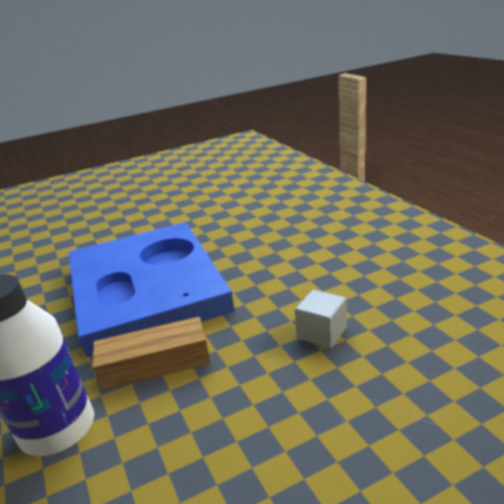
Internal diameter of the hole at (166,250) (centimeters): 5.3
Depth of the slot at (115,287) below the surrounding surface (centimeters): 1.0
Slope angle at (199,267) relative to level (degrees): 0
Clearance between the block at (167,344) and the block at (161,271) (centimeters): 1.5
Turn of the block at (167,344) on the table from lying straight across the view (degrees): 14
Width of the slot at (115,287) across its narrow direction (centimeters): 3.1
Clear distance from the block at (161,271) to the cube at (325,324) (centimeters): 6.5
